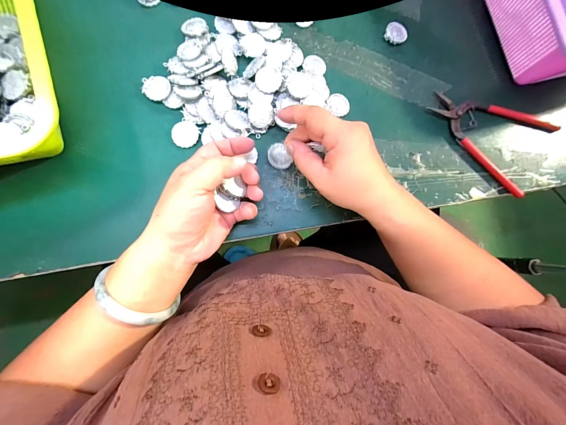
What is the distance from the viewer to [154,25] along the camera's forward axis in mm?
299

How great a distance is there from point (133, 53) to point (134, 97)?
2.18 inches

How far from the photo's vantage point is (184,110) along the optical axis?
0.281 m

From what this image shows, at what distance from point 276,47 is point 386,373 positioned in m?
0.316

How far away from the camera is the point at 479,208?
1.021m

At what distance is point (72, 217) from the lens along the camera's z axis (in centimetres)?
26.4

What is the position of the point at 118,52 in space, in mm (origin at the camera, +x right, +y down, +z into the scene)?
(-183, -178, 291)

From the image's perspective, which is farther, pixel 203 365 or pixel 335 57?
pixel 335 57

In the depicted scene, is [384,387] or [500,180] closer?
[384,387]

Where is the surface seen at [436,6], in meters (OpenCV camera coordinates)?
(0.194, -0.260, 0.330)

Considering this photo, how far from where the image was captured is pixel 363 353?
0.160 metres

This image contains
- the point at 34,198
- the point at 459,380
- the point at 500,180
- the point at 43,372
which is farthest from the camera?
the point at 500,180

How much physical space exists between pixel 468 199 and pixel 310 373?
274 mm

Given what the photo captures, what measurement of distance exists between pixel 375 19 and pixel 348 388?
391mm

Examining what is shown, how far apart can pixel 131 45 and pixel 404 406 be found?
1.326ft

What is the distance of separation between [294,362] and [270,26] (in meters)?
0.339

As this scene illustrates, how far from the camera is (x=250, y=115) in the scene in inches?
10.87

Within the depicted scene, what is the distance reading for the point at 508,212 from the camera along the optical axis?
1.086 m

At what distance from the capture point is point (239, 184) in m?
0.251

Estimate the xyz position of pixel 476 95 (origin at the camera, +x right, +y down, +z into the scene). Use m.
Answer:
(0.238, -0.143, 0.320)

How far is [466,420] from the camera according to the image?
0.126m

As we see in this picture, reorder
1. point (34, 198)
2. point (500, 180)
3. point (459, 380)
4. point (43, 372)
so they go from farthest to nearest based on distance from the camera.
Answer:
point (500, 180)
point (34, 198)
point (43, 372)
point (459, 380)

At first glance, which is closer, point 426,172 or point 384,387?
point 384,387
